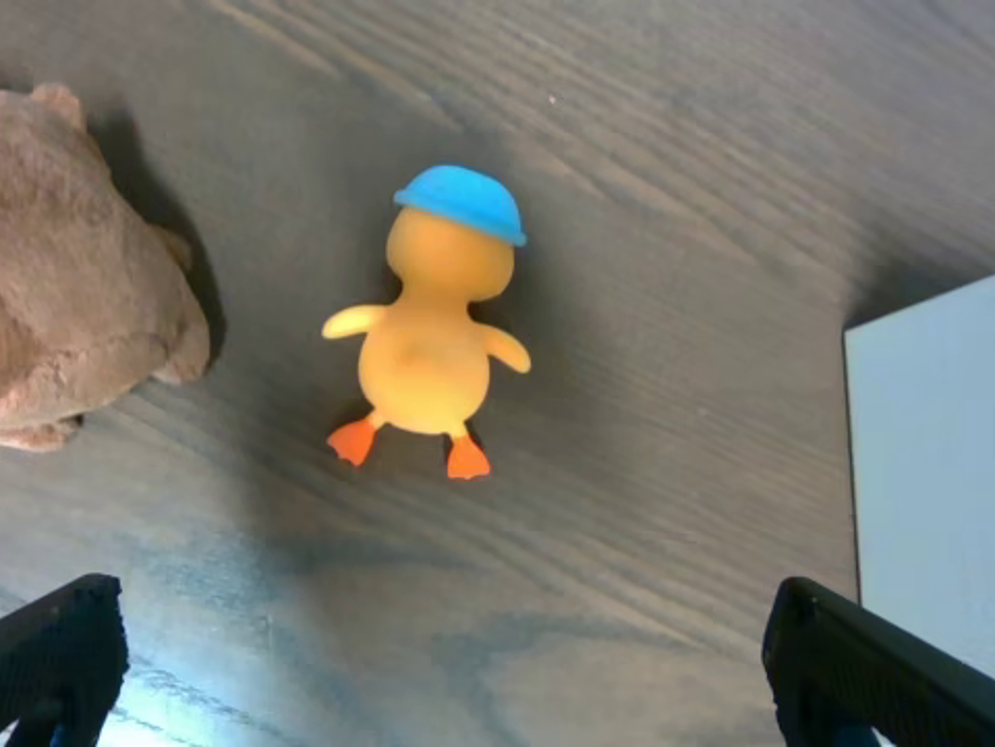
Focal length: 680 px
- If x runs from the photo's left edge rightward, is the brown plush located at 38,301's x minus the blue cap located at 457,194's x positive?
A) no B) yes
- A)
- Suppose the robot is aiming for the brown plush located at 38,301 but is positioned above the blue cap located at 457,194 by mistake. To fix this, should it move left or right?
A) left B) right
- A)
